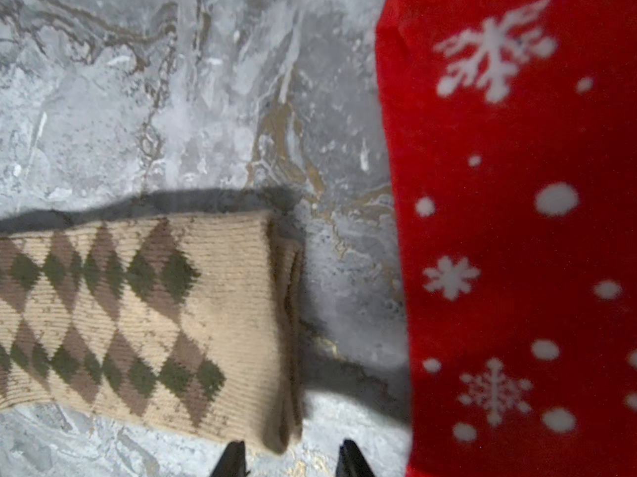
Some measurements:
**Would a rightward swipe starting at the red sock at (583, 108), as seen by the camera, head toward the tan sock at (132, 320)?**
no

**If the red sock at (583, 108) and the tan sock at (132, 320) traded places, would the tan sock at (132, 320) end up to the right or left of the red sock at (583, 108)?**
right

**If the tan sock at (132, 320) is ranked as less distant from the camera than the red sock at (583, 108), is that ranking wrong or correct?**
wrong

